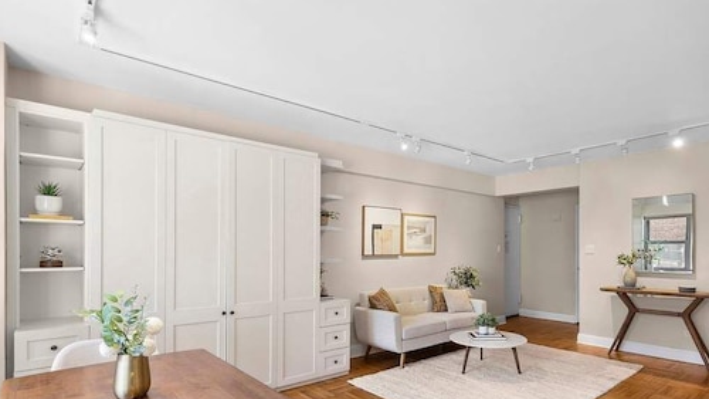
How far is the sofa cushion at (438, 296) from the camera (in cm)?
531.2
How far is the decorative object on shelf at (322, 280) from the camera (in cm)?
441.8
